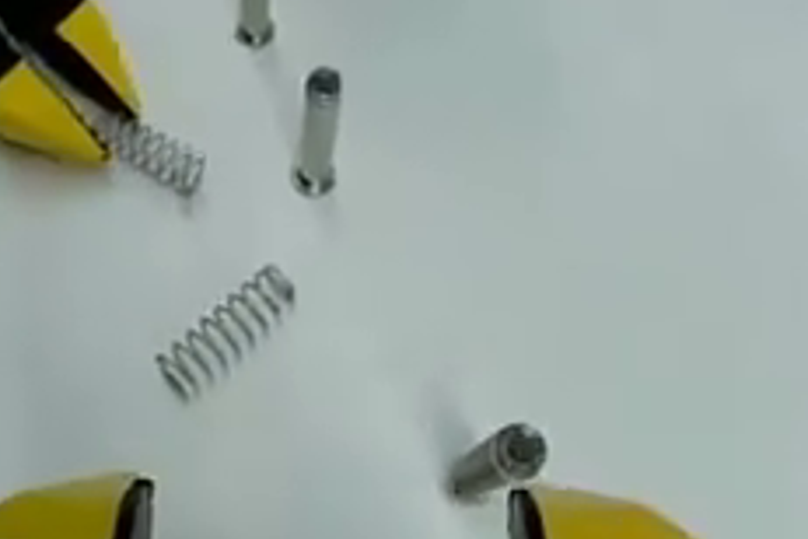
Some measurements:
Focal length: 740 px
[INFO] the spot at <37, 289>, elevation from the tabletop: 0.0 cm
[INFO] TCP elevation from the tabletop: 9.9 cm
